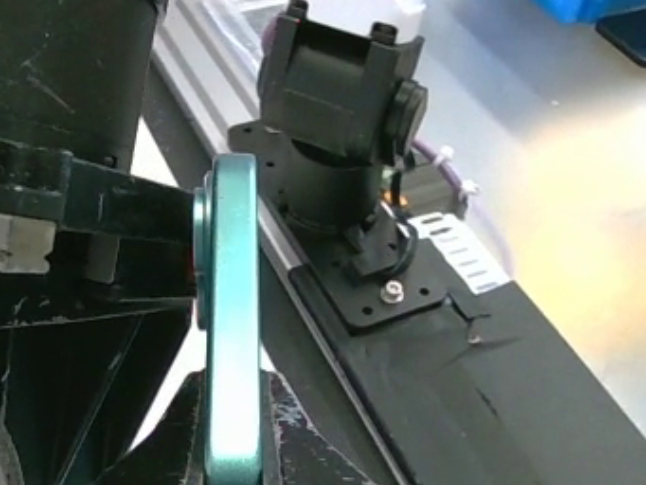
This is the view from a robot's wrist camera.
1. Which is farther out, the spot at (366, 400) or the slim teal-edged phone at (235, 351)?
The spot at (366, 400) is farther.
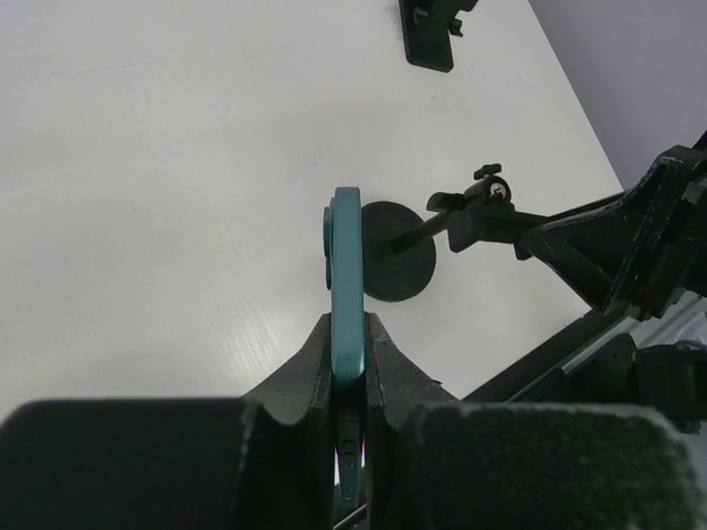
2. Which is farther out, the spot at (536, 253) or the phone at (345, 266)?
The spot at (536, 253) is farther.
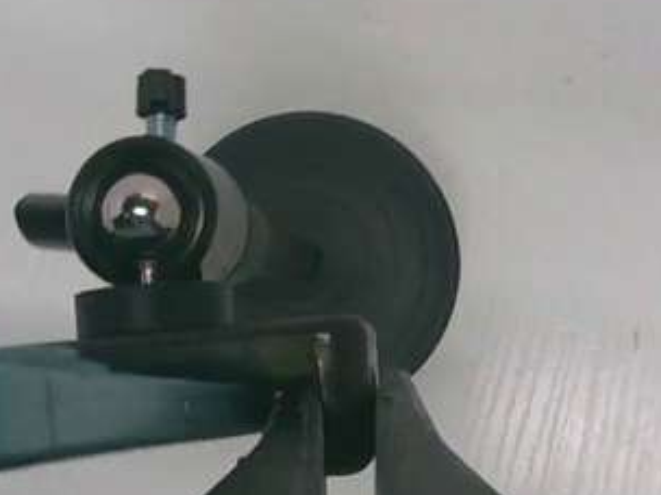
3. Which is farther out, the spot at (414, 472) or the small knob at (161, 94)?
The small knob at (161, 94) is farther.
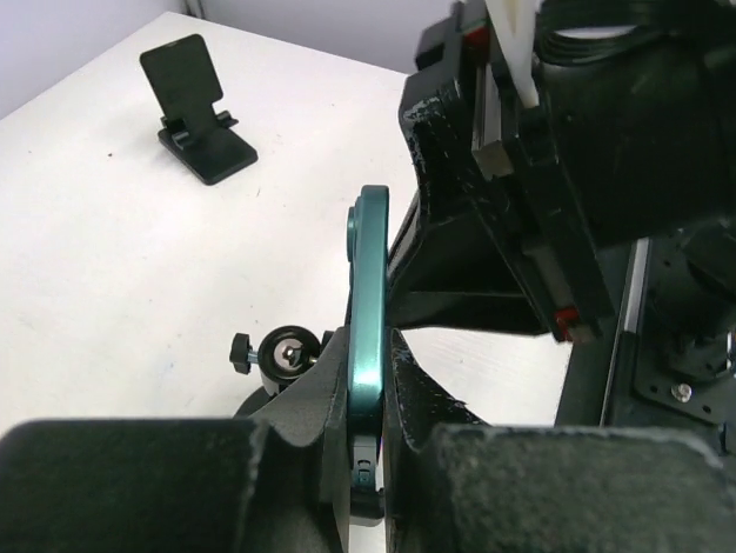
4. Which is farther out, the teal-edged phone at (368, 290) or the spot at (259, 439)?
The teal-edged phone at (368, 290) is farther.
